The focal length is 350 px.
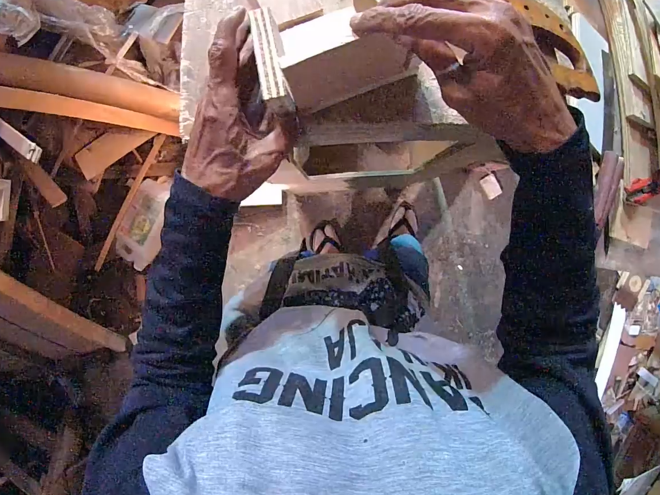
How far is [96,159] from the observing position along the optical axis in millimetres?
1047

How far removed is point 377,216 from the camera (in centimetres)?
126.4

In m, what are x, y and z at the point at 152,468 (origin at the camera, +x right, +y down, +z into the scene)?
(-0.102, 0.134, 0.160)

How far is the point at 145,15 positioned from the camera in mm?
815

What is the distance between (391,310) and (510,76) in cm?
30.3

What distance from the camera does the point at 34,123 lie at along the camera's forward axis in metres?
0.797

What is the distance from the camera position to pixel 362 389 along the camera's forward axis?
0.241m

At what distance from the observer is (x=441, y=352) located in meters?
0.343

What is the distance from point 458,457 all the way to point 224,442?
141 mm

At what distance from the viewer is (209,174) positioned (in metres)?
0.248

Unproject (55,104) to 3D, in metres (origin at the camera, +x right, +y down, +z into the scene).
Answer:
(-0.871, -0.464, 0.806)

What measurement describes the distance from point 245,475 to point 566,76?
1.354ft

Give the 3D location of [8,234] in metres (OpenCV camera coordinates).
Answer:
(-1.367, -0.048, 1.040)

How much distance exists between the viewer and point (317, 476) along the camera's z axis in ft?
0.535

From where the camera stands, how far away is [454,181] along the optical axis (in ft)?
4.055
